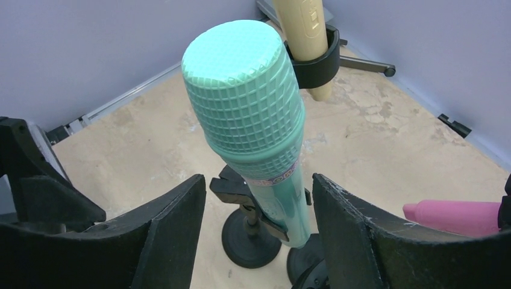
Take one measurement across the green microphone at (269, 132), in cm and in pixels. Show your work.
Real size ≈ 3.8 cm
Endpoints: (214, 151), (303, 121)
Size in the image = √((303 - 214)² + (151 - 121)²) = 94 px
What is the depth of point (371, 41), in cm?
65.8
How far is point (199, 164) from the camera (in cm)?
53.6
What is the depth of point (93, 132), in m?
0.56
